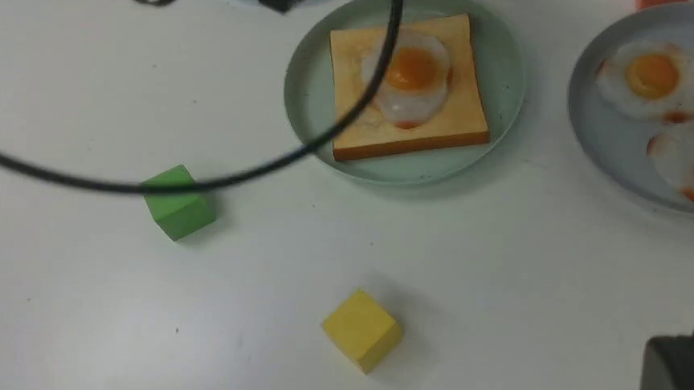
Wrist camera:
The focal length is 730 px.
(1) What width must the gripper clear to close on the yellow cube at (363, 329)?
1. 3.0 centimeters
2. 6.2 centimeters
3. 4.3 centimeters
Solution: 3
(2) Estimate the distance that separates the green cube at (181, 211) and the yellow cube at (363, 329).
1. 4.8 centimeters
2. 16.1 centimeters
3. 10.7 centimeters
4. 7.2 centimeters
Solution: 2
